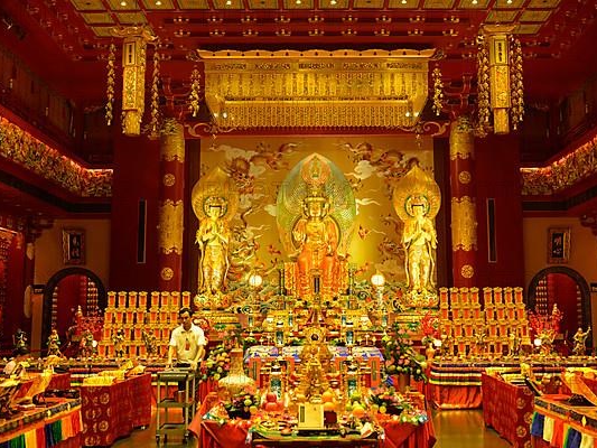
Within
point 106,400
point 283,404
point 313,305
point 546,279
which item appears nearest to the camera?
point 283,404

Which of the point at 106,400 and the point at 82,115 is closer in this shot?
the point at 106,400

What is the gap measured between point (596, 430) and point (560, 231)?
8959mm

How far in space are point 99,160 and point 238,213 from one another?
2912mm

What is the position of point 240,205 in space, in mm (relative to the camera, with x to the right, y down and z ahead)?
(-1046, -332, 12352)

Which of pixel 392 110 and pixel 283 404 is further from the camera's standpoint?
pixel 392 110

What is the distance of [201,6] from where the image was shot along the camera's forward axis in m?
8.93

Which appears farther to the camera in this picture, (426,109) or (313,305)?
(426,109)

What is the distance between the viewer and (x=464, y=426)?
6.76m

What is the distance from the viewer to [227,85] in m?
9.73

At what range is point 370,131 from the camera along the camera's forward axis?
12133mm

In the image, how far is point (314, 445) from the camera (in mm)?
3692

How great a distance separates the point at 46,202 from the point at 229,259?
316cm

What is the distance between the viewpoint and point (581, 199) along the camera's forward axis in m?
11.2

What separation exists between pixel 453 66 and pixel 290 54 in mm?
2797

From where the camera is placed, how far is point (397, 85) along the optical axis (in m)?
9.66

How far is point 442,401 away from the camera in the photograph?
7932 mm

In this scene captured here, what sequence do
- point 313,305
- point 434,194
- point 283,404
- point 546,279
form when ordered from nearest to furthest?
point 283,404 < point 313,305 < point 434,194 < point 546,279

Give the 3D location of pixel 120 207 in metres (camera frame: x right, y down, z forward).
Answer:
(-3.06, -0.28, 11.87)

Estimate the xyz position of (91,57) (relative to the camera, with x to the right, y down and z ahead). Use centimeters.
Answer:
(-317, -254, 1056)

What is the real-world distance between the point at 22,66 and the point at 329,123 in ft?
16.2

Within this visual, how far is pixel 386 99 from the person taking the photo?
994 centimetres

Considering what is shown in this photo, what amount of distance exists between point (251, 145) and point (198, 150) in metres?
0.96
